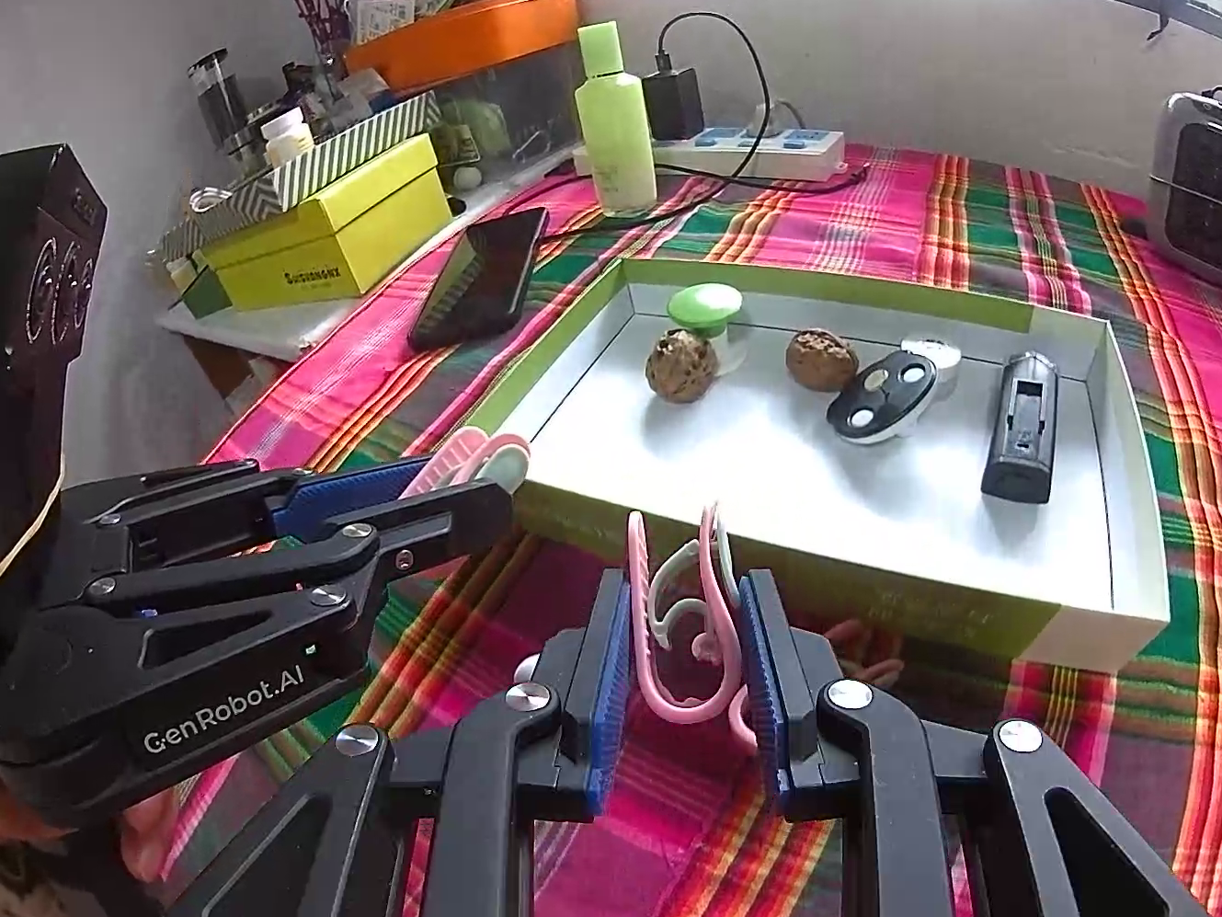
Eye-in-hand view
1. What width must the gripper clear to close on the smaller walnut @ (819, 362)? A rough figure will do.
Around 29 millimetres
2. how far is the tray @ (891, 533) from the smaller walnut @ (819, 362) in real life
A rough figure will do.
Around 75 millimetres
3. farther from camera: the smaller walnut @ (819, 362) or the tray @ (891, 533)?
The smaller walnut
